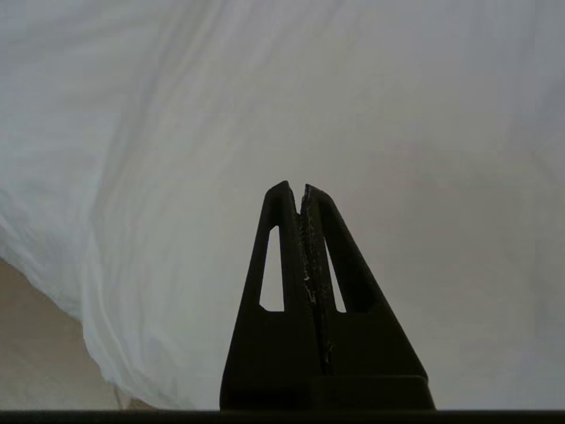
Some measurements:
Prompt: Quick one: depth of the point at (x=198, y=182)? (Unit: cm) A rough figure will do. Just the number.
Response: 26

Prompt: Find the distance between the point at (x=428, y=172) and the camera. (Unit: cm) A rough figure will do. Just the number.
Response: 20

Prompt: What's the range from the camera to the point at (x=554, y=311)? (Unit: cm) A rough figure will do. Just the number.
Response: 17

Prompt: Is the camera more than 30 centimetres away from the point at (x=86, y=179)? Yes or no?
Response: yes

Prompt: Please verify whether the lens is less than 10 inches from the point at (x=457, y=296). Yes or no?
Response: yes

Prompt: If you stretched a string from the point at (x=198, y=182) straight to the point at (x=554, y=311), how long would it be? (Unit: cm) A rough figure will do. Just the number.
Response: 21

